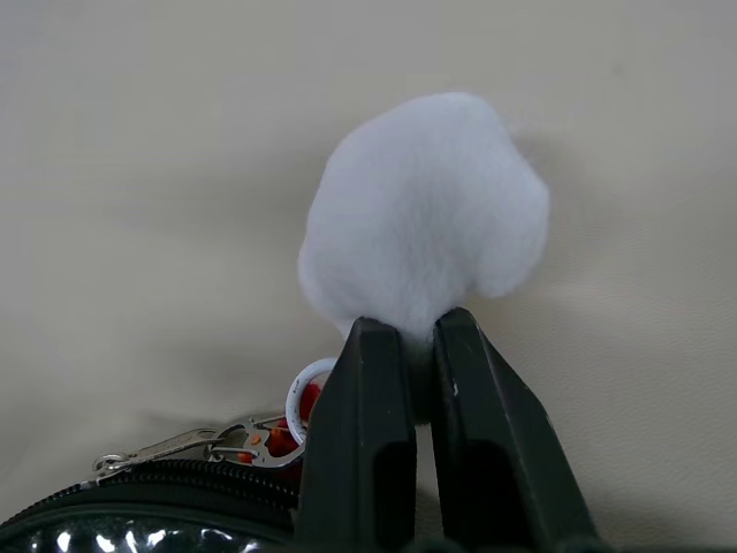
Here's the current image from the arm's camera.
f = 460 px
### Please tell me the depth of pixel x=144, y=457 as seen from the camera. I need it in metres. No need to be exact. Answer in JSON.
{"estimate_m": 0.11}

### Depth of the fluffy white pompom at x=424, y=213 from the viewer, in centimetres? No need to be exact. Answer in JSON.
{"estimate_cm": 8}

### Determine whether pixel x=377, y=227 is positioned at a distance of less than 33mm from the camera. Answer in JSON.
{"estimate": false}

